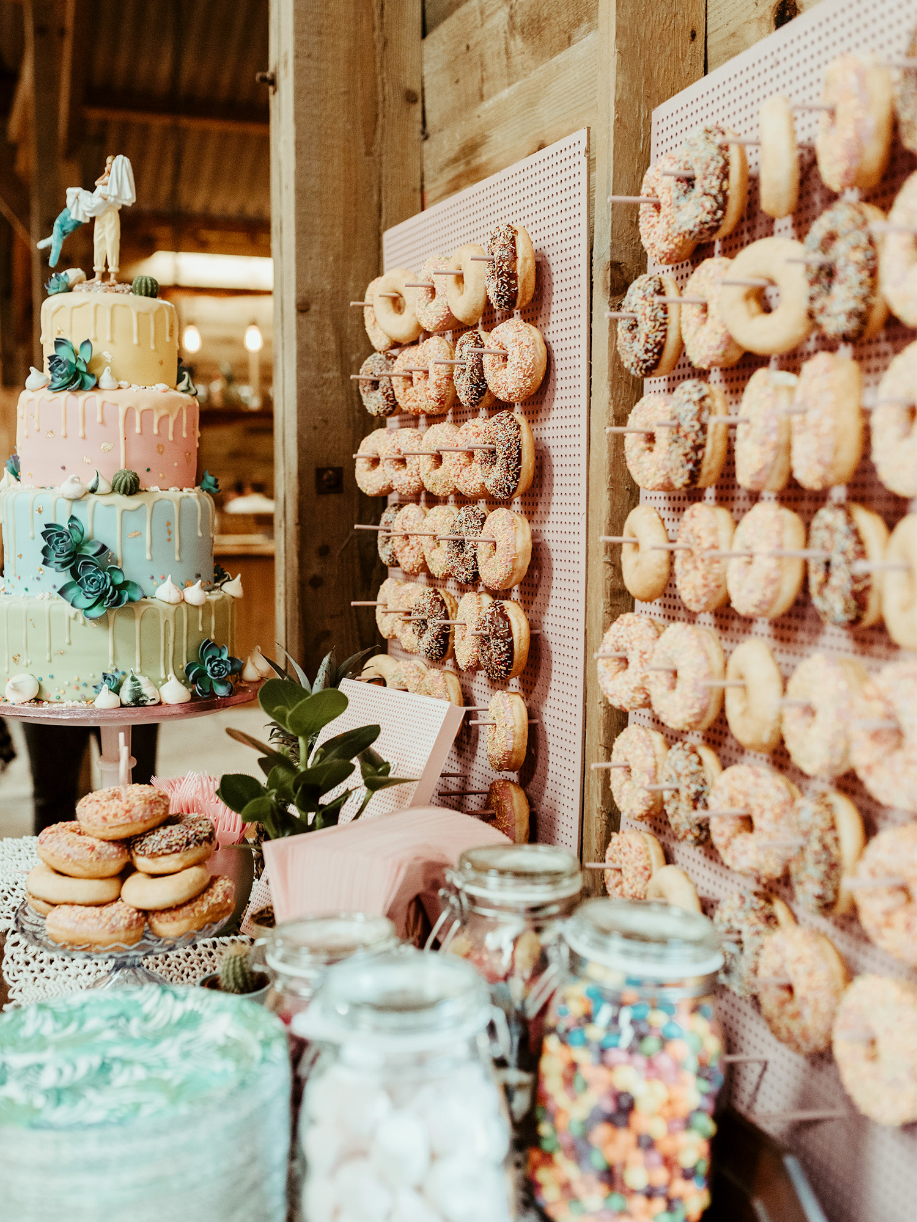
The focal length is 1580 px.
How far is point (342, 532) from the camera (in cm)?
211.4
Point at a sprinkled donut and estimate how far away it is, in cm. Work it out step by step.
Position in the image: (846, 272)
Endpoints: (842, 199), (848, 342)
Apparent size = √((848 − 842)² + (342 − 199)²) = 143 px
True size ≈ 10.3 cm
Depth = focal length × true size ÷ apparent size = 1580 × 10.3 ÷ 143 = 113.8 cm
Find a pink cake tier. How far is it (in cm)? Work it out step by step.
Position in the image: (107, 435)
Endpoints: (16, 434), (197, 436)
Apparent size = √((197 − 16)² + (436 − 434)²) = 181 px
True size ≈ 21.0 cm
Depth = focal length × true size ÷ apparent size = 1580 × 21.0 ÷ 181 = 183.3 cm
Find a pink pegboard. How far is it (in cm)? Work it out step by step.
Position in the image: (555, 468)
Endpoints: (526, 160), (545, 839)
Apparent size = √((545 − 526)² + (839 − 160)²) = 679 px
True size ≈ 69.0 cm
Depth = focal length × true size ÷ apparent size = 1580 × 69.0 ÷ 679 = 160.6 cm
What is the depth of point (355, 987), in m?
1.04
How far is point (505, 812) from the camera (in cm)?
166.1
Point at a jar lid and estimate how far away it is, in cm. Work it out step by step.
Position in the image: (644, 938)
Endpoints: (565, 925), (721, 953)
Apparent size = √((721 − 565)² + (953 − 925)²) = 158 px
True size ≈ 11.0 cm
Depth = focal length × true size ÷ apparent size = 1580 × 11.0 ÷ 158 = 110.0 cm
